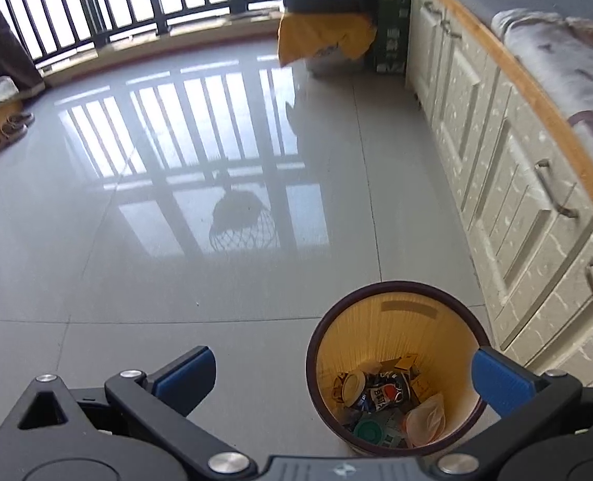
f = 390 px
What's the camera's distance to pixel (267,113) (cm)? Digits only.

134.0

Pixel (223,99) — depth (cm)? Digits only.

144.9

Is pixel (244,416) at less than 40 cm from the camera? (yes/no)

No

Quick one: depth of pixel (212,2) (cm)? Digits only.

176.1

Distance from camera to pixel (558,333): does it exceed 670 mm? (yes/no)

No

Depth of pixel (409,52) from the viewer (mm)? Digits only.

1217

